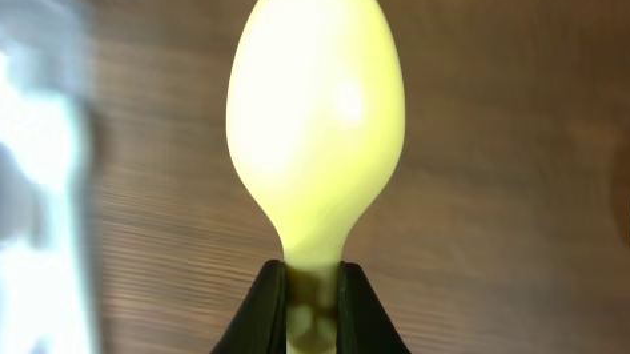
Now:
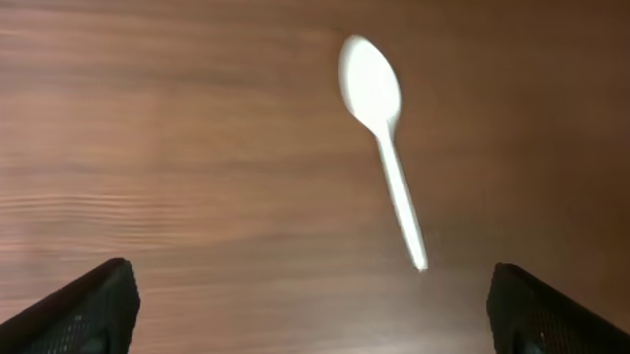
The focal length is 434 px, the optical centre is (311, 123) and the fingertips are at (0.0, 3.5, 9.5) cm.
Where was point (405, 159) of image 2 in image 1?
out of view
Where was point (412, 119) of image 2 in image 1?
out of view
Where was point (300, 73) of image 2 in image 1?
[570, 182]
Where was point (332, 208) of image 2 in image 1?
out of view
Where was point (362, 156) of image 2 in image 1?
out of view
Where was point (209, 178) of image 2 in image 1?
[434, 292]
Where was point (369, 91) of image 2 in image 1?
out of view
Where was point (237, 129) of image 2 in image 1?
[479, 238]
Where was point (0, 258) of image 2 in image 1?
[190, 327]
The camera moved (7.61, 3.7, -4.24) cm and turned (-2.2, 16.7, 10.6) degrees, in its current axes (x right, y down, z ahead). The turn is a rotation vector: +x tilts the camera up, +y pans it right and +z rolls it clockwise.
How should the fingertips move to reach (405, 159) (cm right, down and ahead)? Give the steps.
Same point in image 1: out of view, so can't triangulate
Estimated depth ≈ 31.6 cm
Right of the camera = (x - centre x) * depth / focal length = (405 - 311) * 31.6 / 434 = 6.8 cm
Down from the camera = (y - centre y) * depth / focal length = (159 - 123) * 31.6 / 434 = 2.6 cm
Offset = (right, down, depth) - fingertips = (6.8, 2.6, 31.6) - (0.0, 3.5, 9.5) = (6.8, -0.9, 22.1) cm
Between the fingers? no
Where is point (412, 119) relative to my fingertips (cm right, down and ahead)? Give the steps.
Same point in image 1: out of view, so can't triangulate
Estimated depth ≈ 31.9 cm
Right of the camera = (x - centre x) * depth / focal length = (412 - 311) * 31.9 / 434 = 7.4 cm
Down from the camera = (y - centre y) * depth / focal length = (119 - 123) * 31.9 / 434 = -0.3 cm
Offset = (right, down, depth) - fingertips = (7.4, -0.3, 31.9) - (0.0, 3.5, 9.5) = (7.4, -3.8, 22.4) cm
Between the fingers? no
